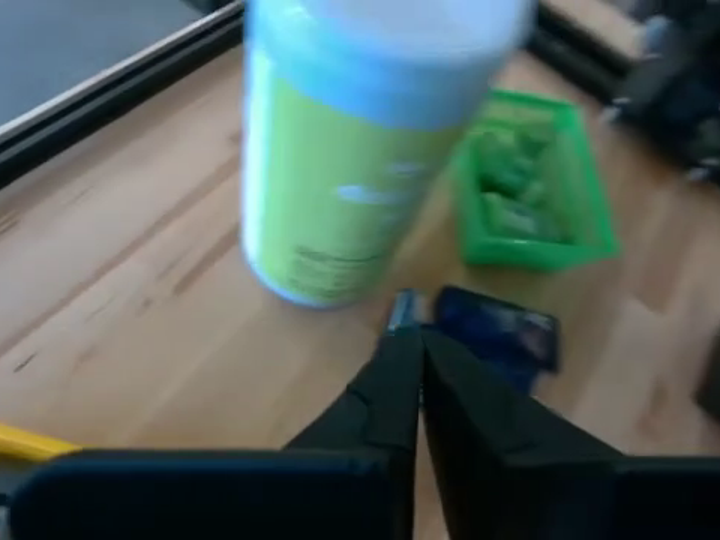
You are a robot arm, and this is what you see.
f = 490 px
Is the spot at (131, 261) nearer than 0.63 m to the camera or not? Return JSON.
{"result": true}
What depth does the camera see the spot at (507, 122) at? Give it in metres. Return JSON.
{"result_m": 0.42}
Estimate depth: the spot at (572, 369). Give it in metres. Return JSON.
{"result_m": 0.36}
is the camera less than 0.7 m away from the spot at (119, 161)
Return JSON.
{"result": true}
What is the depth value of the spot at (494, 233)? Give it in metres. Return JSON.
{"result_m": 0.34}
